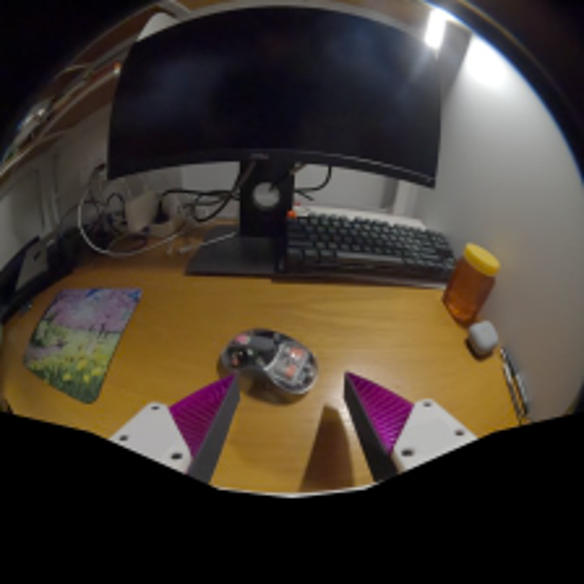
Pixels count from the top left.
Guess the length of the mouse.
95mm.
I want to know how far the mouse is from the camera.
208mm.
